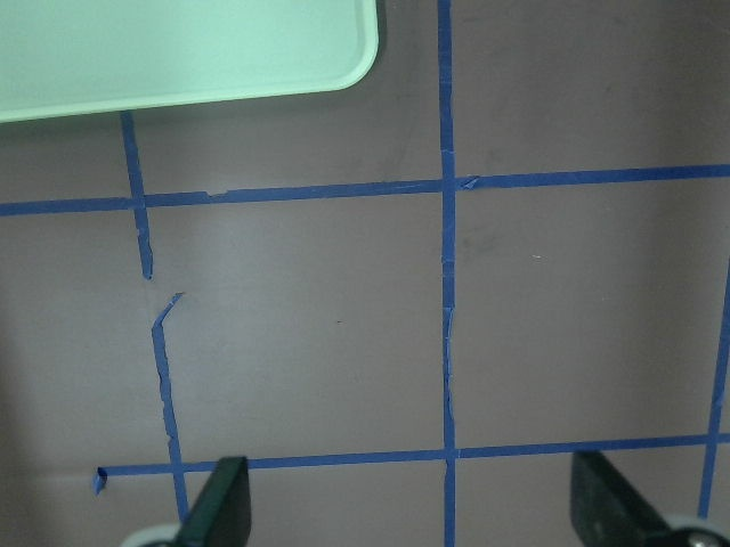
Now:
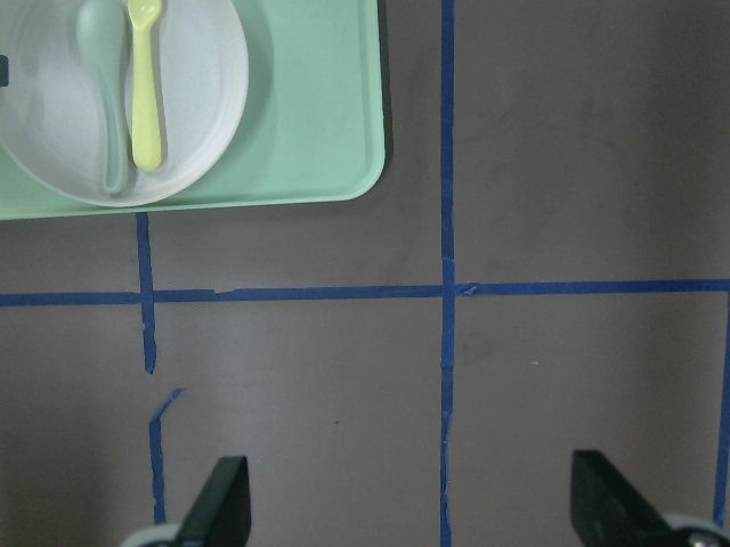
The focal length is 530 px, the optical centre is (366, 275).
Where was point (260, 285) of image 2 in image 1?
[254, 185]
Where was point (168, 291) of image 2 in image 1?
[159, 194]
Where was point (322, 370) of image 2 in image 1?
[321, 271]
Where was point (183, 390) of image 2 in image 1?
[182, 294]
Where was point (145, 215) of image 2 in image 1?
[129, 116]
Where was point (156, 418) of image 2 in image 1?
[158, 324]
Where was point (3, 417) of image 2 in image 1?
[7, 328]
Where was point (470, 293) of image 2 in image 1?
[470, 186]
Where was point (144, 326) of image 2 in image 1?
[138, 232]
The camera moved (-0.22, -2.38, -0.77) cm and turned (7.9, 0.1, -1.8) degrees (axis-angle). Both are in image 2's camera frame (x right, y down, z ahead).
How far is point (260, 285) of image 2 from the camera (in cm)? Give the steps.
Same point in image 1: (254, 185)
Lens distortion: small
Corrected for the turn = (254, 185) rotated by (-7.9, -0.1, 1.8) degrees = (256, 255)
Parallax in y = 255 − 285 = -30 px
Pixels from centre = 255 − 275 = -20 px
Depth = (focal length × move down − pixels from centre × move ahead) ÷ parallax = (530 × (-2.38) − (-20) × (-0.77)) ÷ (-30) = (-1261.4 − 15.4) ÷ (-30) = -1276.8 ÷ (-30) = 42.6 cm
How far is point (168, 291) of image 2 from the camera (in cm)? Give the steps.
Same point in image 1: (159, 194)
Lens distortion: small
Corrected for the turn = (159, 194) rotated by (-7.9, -0.1, 1.8) degrees = (162, 261)
Parallax in y = 261 − 291 = -30 px
Pixels from centre = 261 − 275 = -14 px
Depth = (focal length × move down − pixels from centre × move ahead) ÷ parallax = (530 × (-2.38) − (-14) × (-0.77)) ÷ (-30) = (-1261.4 − 10.78) ÷ (-30) = -1272.18 ÷ (-30) = 42.4 cm
